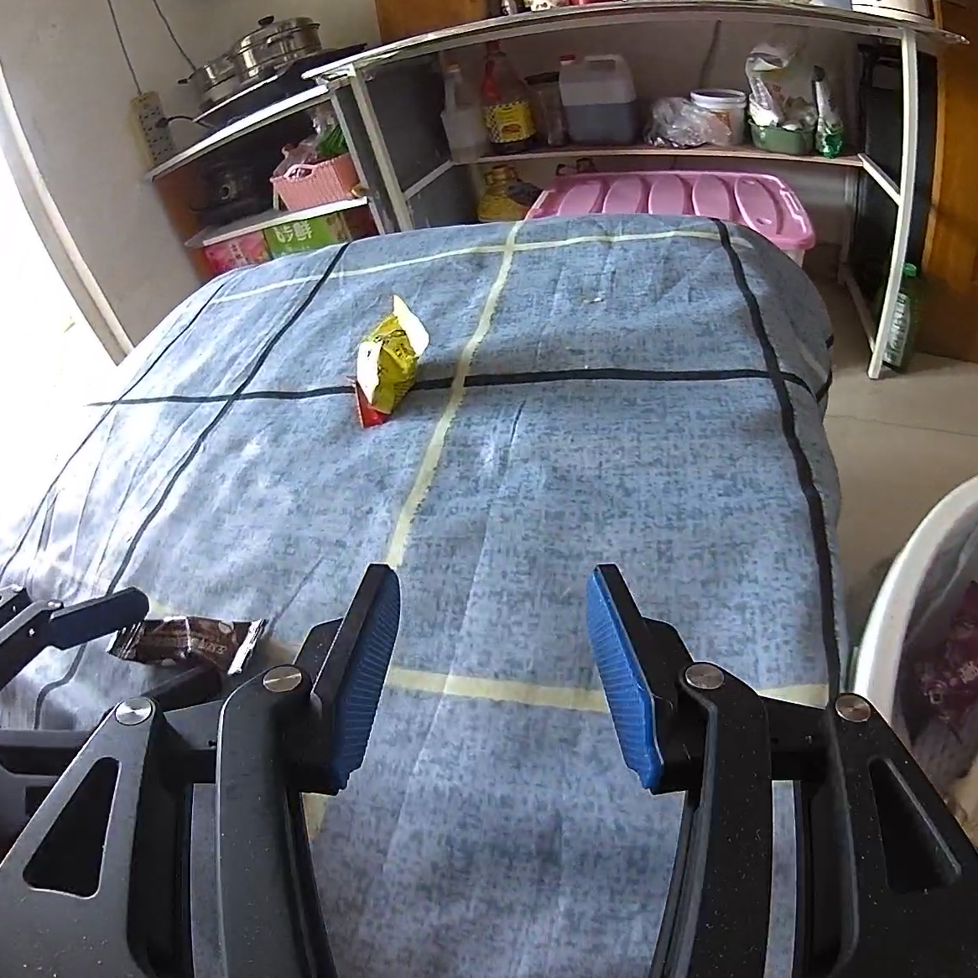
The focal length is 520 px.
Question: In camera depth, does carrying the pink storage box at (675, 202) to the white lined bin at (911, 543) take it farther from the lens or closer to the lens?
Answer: closer

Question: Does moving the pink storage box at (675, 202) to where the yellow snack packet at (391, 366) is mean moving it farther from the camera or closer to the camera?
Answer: closer

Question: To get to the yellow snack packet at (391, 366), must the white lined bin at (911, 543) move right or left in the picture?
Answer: left

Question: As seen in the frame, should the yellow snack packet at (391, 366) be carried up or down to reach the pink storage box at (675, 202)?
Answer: up

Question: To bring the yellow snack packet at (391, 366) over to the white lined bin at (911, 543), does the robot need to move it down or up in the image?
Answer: down

